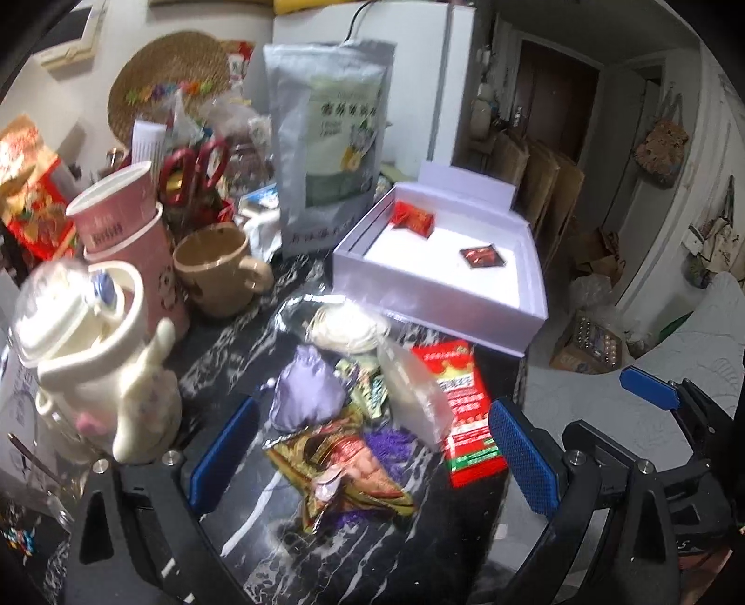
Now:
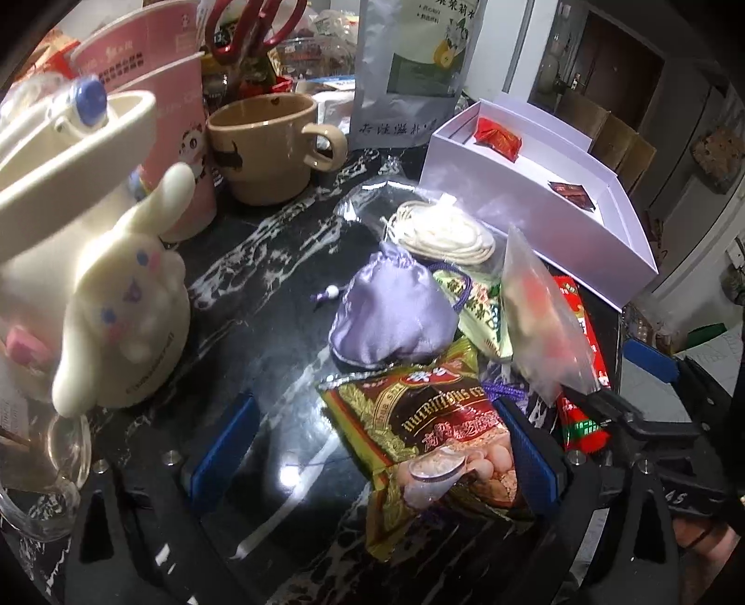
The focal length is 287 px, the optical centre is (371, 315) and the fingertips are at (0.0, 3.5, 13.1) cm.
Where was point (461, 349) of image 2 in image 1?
[352, 410]
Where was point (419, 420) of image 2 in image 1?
[321, 455]
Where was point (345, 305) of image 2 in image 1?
[276, 393]
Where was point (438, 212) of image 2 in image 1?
[343, 312]
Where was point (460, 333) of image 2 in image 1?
[351, 403]
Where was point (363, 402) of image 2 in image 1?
[288, 451]
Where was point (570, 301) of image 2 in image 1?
[457, 363]
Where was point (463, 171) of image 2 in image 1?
[362, 275]
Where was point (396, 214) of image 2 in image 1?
[315, 318]
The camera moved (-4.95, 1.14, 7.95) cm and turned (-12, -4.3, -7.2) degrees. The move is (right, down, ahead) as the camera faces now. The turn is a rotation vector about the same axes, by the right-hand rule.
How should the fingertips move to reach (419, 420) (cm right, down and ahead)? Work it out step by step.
In image 1: (321, 455)
Lens distortion: too large to triangulate
Depth ≈ 10.0 cm
Right of the camera ≈ 1.8 cm
Down from the camera ≈ 3.9 cm
From the fingertips = (right, down, depth) - fingertips = (1.8, 3.9, 10.0) - (0.0, 3.5, 13.1) = (1.8, 0.4, -3.1) cm
Between the fingers? maybe
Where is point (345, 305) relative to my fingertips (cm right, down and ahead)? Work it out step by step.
In image 1: (276, 393)
Lens distortion: too large to triangulate
Depth ≈ 14.3 cm
Right of the camera = (x - centre x) · depth / focal length = (345 - 371) · 14.3 / 287 = -1.3 cm
Down from the camera = (y - centre y) · depth / focal length = (305 - 315) · 14.3 / 287 = -0.5 cm
From the fingertips = (right, down, depth) - fingertips = (-1.3, -0.5, 14.3) - (0.0, 3.5, 13.1) = (-1.3, -4.0, 1.2) cm
Between the fingers? no
